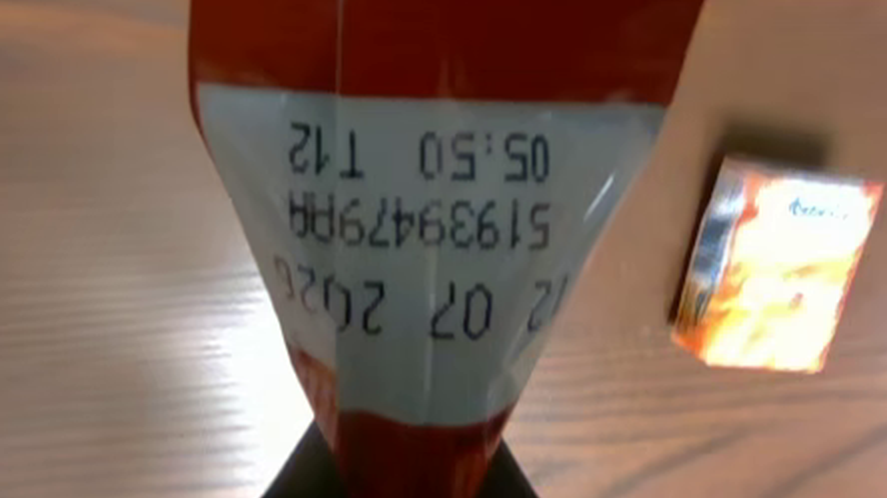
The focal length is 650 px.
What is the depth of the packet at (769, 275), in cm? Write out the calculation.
Real size ≈ 7.5 cm
Opposite edges: (739, 365), (804, 172)
Apparent size = sqrt((804 - 739)^2 + (365 - 172)^2) = 204 px
Depth = focal length * real size / apparent size = 650 * 7.5 / 204 = 23.9 cm
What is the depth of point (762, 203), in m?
0.23
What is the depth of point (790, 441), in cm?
28.8
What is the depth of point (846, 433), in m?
0.29
